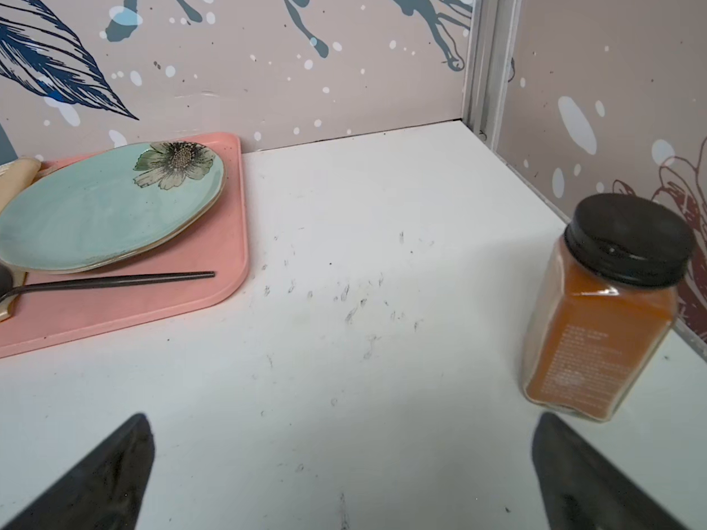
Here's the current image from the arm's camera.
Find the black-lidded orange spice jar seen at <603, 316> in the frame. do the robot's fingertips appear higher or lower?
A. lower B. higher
A. lower
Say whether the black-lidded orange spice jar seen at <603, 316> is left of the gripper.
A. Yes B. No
B. No
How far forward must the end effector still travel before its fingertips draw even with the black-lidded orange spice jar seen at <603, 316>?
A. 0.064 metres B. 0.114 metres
A. 0.064 metres
